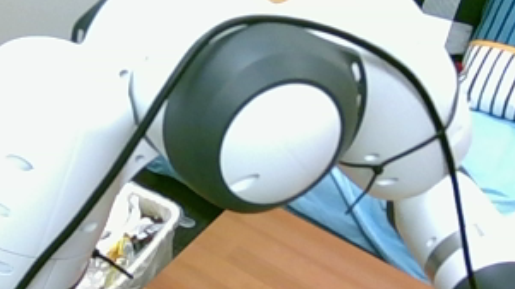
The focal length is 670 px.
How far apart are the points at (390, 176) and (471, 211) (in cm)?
22.2
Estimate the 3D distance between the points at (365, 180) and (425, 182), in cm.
4.3
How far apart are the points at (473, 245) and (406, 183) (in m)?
0.187
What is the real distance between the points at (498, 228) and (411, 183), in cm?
19.9
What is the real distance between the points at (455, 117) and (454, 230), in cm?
21.7
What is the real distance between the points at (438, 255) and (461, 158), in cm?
18.8
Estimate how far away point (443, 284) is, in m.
0.653
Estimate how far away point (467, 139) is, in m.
0.490
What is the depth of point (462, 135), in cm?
48.2
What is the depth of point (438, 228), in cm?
66.9
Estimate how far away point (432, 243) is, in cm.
67.1
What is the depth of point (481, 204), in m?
0.674
